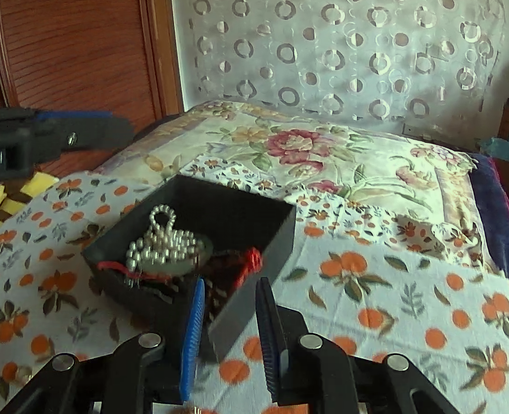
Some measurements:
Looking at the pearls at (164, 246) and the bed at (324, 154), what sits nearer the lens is the pearls.
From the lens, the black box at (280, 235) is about 21.0 centimeters away.
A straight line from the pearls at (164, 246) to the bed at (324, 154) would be 88.6 centimeters long.
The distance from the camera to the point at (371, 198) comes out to 79.4 centimeters.
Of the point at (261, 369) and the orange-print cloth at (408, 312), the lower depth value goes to the point at (261, 369).
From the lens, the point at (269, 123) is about 125.6 centimeters away.
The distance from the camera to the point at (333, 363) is 6.6 centimeters.
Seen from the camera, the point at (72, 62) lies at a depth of 76.9 centimeters.
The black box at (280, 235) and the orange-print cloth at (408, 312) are 12.9 centimeters apart.
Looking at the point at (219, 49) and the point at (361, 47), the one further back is the point at (219, 49).
